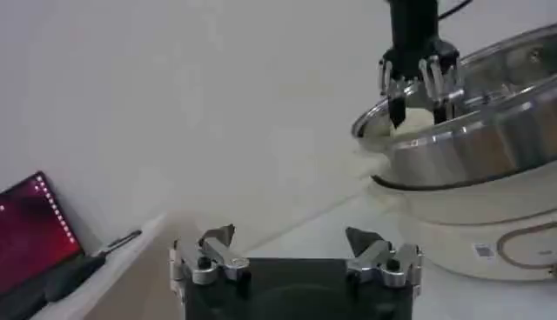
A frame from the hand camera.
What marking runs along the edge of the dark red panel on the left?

A row of white dots

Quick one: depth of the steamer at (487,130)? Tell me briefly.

The range from the camera to the steamer at (487,130) is 26.5 cm.

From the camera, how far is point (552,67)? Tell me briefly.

From the viewpoint of this photo, point (552,67) is 39.8 cm away.

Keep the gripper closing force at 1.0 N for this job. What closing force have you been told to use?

The closing force is set to 1.0 N.

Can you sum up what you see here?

Your gripper's two fingers are at the bottom of the view, while another gripper reaches into a tilted metal pan on a pale appliance at the right, and a dark red panel lies at the left against a plain wall.

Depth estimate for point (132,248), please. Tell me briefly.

Along the camera's viewing axis, point (132,248) is 58.9 cm out.

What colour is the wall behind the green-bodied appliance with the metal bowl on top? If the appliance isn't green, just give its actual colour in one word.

Cream

